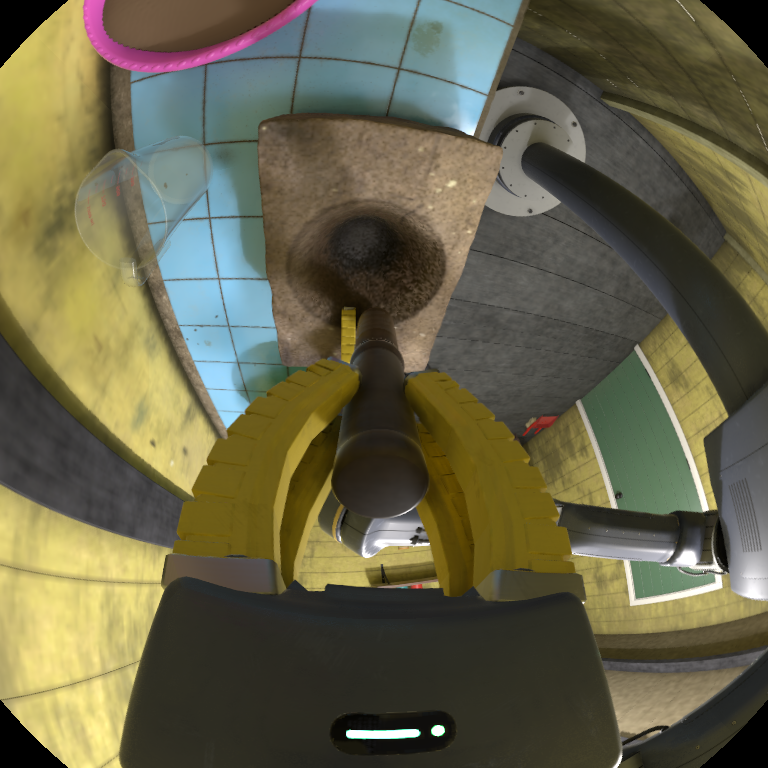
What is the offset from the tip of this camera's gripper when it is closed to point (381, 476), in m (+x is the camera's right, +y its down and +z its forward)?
(0.002, 0.018, -0.053)

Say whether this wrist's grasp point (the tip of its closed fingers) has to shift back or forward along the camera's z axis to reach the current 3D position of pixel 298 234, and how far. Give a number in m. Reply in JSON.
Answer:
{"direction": "forward", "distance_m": 0.111}

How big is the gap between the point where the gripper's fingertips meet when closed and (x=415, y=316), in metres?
0.24

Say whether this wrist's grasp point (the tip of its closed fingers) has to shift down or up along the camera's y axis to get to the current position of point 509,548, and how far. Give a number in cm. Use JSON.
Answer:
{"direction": "down", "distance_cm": 2.8}

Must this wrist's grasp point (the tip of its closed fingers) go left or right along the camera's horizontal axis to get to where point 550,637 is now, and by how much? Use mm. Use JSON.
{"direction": "right", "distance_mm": 35}

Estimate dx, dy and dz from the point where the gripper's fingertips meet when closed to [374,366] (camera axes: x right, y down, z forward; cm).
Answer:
(-0.2, -2.1, 0.8)

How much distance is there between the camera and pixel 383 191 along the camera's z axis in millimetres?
229

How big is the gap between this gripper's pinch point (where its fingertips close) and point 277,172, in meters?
0.22

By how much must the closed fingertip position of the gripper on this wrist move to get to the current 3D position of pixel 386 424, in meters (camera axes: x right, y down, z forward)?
(0.004, 0.002, -0.043)

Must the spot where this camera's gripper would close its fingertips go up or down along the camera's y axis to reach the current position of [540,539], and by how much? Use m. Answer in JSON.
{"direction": "down", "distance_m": 0.028}

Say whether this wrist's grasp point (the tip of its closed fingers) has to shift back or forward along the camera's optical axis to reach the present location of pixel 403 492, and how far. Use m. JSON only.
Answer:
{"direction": "back", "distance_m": 0.050}

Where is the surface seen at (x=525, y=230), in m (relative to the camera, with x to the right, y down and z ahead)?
(0.617, -0.670, 1.088)

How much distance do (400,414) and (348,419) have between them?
2.0 centimetres

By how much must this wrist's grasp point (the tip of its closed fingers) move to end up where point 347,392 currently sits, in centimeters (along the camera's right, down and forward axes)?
(-1.2, -0.8, -2.2)

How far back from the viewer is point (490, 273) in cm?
128.9

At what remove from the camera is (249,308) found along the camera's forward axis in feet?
1.52

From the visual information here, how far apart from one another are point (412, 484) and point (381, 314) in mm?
214

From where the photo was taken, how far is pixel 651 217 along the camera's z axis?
0.36 m

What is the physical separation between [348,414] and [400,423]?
0.079 ft

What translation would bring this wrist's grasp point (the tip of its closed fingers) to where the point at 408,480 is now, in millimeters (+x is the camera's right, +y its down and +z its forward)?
(11, 20, -52)
